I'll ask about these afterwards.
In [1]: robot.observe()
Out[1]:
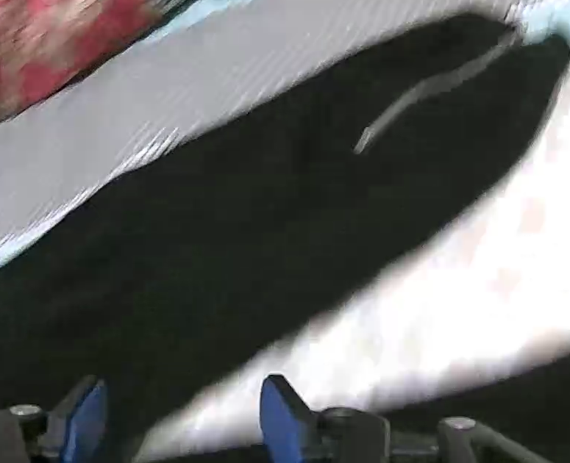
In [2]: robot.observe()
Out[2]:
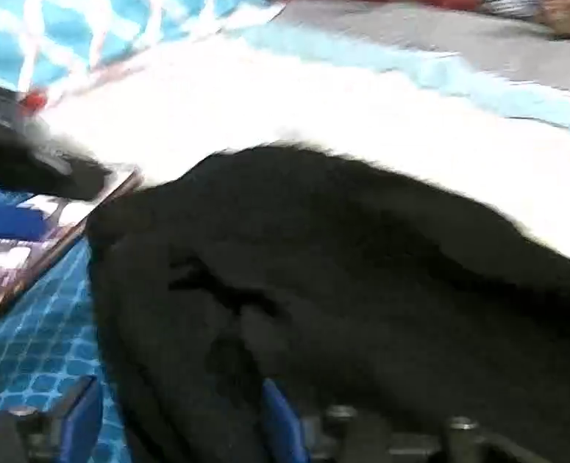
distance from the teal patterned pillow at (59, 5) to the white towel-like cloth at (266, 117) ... 13 inches.
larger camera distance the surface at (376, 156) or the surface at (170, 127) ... The surface at (170, 127).
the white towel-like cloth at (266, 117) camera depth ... 18 inches.
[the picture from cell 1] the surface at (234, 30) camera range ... 21 inches.
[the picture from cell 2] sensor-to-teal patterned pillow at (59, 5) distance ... 23 inches.
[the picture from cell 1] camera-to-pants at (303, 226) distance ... 12 inches.
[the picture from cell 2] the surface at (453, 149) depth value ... 15 inches.
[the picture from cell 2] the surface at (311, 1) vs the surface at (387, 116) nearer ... The surface at (387, 116).
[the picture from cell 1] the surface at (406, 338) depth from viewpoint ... 10 inches.
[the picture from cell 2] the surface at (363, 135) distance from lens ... 16 inches.
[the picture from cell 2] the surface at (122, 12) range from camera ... 24 inches.
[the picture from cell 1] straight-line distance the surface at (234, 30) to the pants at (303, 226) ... 12 inches.
